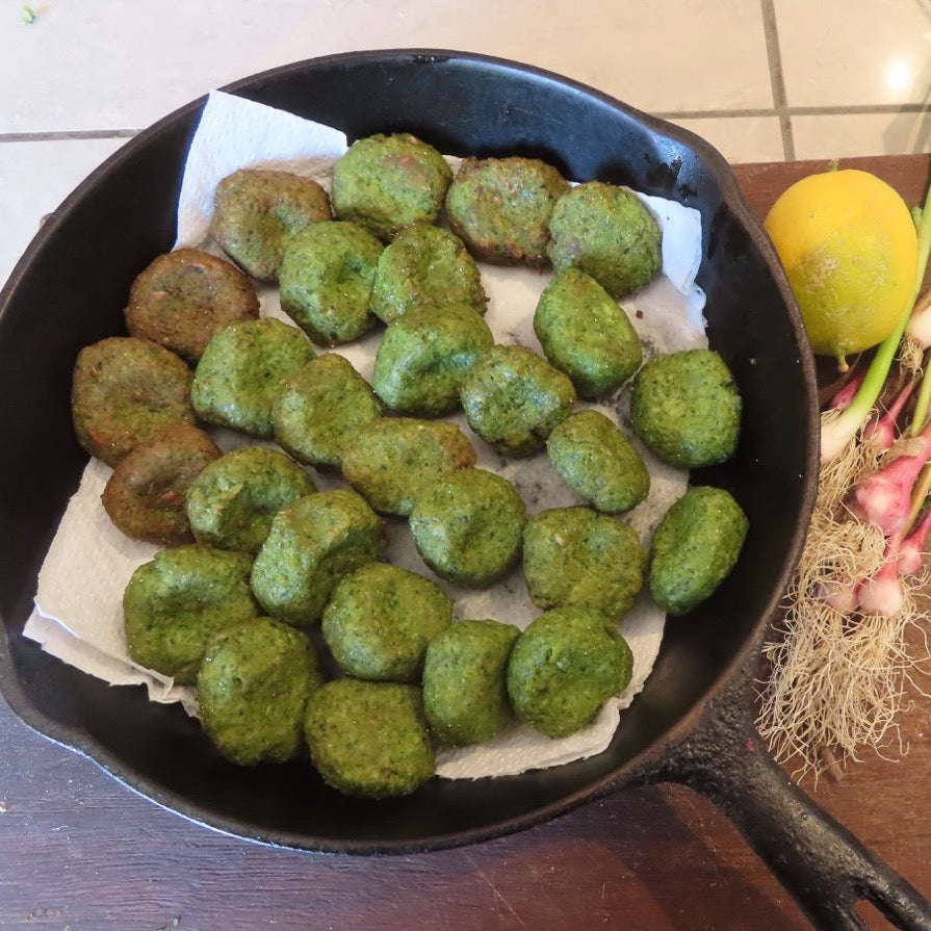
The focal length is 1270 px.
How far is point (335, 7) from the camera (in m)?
0.620
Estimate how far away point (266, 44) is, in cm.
61.5
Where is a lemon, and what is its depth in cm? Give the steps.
Position in the image: (847, 258)
Endpoints: (830, 173), (861, 350)
Span in the image = sqrt((861 - 830)^2 + (350 - 173)^2) = 180 px
Actual span ≈ 6.7 cm
Depth = focal length * actual span / span in the image = 1270 * 6.7 / 180 = 47.3 cm
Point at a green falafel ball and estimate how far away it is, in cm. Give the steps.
Position in the image: (257, 691)
Endpoints: (247, 765), (267, 618)
Span in the image = sqrt((267 - 247)^2 + (765 - 618)^2) = 148 px
Actual span ≈ 5.1 cm
Depth = focal length * actual span / span in the image = 1270 * 5.1 / 148 = 43.8 cm
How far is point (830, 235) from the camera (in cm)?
46.8
